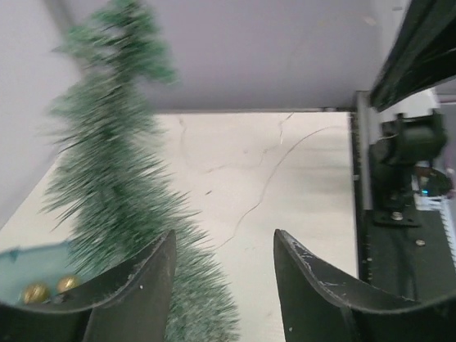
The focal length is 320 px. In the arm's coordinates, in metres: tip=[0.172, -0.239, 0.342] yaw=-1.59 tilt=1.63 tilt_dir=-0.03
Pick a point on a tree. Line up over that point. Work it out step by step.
Tree: at (111, 180)
Spot straight below the gripper: below the image
Offset right in the image ≈ -0.090 m
Offset up in the image ≈ 0.082 m
Image right, in the arm's axes = (cos(yaw), sin(yaw)) = (cos(-1.59), sin(-1.59)) = (-0.019, -1.000)
Image up, in the arm's axes = (-sin(yaw), cos(yaw)) = (1.000, -0.019)
Move = offset right * image right + offset up * image up = -0.090 * (-0.019, -1.000) + 0.082 * (1.000, -0.019) = (0.084, 0.088) m
Target = tip + move = (0.172, -0.239) + (0.084, 0.088) = (0.256, -0.151) m
Length of the move = sqrt(0.084^2 + 0.088^2) = 0.122 m
Lined up before moving (within 0.02 m)? 0.122 >= 0.02, so no
